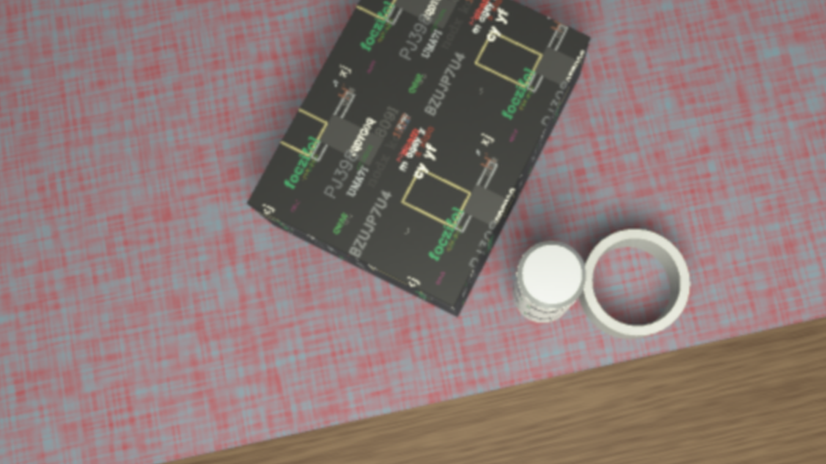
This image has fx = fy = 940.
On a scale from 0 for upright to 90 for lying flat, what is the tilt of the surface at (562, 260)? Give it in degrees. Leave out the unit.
90
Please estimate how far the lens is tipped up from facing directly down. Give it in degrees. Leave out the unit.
11
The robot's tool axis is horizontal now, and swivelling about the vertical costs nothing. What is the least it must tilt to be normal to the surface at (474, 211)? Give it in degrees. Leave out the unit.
90
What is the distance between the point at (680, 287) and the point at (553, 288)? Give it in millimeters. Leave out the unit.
144
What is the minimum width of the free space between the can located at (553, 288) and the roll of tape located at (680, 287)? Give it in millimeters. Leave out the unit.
6
